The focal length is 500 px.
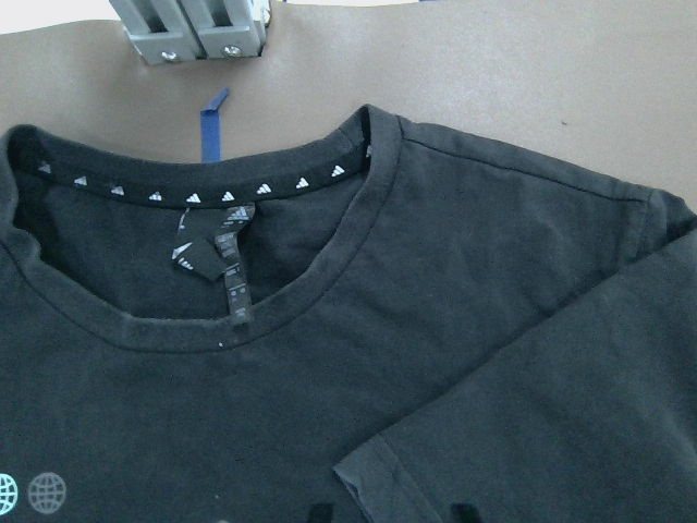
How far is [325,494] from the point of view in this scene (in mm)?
225

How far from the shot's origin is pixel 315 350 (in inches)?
9.41

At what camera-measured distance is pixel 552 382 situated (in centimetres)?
23.3

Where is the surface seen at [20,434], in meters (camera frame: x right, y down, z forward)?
(-0.154, 0.081, 0.233)

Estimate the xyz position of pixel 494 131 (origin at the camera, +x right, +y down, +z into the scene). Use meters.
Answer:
(0.076, -0.067, 0.263)

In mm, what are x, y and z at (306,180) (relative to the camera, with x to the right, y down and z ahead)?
(-22, -40, 255)

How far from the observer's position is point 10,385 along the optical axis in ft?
0.78

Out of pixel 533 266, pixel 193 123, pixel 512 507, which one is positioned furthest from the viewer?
pixel 193 123

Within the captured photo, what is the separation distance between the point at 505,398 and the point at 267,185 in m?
0.15

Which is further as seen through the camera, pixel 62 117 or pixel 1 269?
pixel 62 117

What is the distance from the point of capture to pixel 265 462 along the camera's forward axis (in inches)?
9.01

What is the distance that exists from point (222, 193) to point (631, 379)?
215mm

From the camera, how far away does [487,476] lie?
0.737 feet

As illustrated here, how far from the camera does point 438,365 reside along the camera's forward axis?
0.776ft

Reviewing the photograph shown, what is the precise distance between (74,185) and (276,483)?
0.592 feet

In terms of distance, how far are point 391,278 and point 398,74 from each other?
0.11 meters

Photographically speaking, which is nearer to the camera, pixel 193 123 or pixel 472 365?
pixel 472 365

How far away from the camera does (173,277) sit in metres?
0.25

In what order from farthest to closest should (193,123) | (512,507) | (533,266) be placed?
(193,123), (533,266), (512,507)

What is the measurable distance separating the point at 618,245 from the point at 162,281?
0.728 feet

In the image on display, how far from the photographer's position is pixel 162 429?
0.764 feet

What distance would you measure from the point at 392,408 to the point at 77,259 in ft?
0.56
